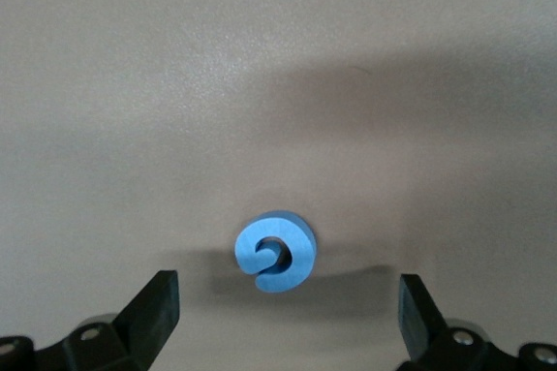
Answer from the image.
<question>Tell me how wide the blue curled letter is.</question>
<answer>3.3 cm</answer>
